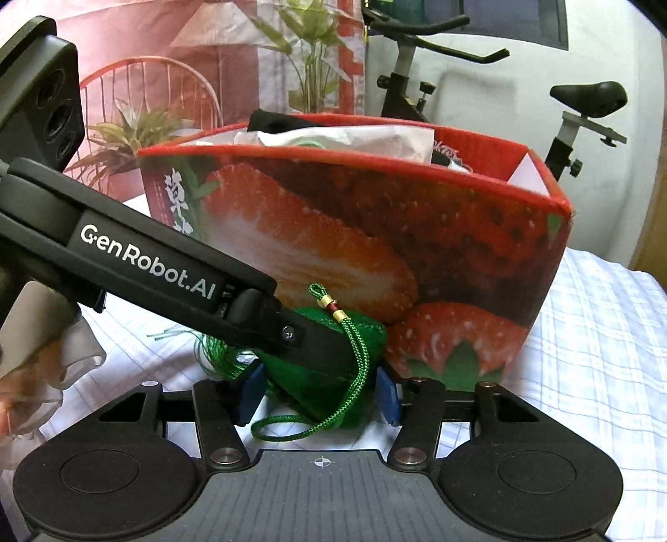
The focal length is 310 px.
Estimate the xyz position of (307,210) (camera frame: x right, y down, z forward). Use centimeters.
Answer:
(-0.5, -4.0, 15.2)

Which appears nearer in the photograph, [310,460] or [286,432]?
[310,460]

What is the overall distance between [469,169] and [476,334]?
0.225m

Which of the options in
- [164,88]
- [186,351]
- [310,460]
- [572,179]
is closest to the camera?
[310,460]

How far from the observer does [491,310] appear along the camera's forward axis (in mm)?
125

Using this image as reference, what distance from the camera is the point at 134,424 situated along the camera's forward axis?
0.062 meters

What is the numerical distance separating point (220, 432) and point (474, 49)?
1.353 m

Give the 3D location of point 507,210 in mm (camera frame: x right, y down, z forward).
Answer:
(72, -30, 99)

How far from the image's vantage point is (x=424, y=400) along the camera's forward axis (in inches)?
3.20

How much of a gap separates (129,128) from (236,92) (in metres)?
0.268

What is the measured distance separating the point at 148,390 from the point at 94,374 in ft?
0.511

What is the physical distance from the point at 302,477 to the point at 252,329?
0.054m

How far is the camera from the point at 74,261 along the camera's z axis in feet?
0.223

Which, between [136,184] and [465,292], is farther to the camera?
[136,184]

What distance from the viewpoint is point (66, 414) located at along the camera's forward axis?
14.9 centimetres

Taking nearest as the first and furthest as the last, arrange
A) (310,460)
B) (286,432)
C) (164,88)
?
(310,460) < (286,432) < (164,88)

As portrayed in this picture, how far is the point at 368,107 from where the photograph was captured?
101.8 cm

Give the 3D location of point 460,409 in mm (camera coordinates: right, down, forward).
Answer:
(43, 36, 83)

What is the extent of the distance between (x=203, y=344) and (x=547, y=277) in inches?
8.21

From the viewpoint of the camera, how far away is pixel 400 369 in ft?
0.577

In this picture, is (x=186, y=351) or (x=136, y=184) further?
(x=136, y=184)

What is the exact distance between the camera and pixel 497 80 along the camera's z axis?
31.74 inches

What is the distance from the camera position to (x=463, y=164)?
0.930ft
